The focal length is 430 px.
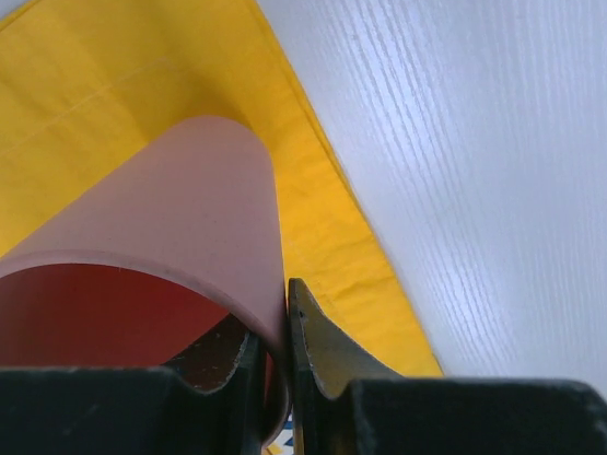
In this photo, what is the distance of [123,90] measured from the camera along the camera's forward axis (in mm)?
205

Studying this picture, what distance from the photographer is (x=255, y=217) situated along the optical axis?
13.7cm

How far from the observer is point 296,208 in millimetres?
250

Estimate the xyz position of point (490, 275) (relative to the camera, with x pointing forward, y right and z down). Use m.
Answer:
(0.294, 0.127, 0.032)

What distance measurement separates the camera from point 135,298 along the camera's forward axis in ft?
0.535

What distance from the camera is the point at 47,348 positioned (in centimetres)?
12.8

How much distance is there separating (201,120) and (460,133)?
0.458 ft

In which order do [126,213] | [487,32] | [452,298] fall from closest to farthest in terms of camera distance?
1. [126,213]
2. [487,32]
3. [452,298]

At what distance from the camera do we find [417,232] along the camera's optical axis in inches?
10.60

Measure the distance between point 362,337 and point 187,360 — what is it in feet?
0.814

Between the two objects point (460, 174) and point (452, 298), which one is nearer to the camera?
point (460, 174)

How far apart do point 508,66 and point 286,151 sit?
0.401ft

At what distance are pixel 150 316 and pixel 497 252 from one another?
223 mm

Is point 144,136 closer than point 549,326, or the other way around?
point 144,136

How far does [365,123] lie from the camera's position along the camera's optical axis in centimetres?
22.9

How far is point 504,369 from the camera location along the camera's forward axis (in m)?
0.350

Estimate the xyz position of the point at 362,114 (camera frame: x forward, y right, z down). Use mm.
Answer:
(226, 31, -59)

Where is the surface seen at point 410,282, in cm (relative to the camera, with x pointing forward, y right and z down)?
(28.9, 7.2, 3.7)

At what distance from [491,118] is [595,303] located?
0.598 feet

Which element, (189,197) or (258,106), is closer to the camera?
(189,197)

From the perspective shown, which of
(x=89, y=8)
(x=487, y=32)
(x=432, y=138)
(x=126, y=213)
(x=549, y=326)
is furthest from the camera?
(x=549, y=326)

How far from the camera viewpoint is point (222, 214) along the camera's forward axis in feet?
0.399

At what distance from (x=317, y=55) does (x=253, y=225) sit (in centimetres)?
11.6
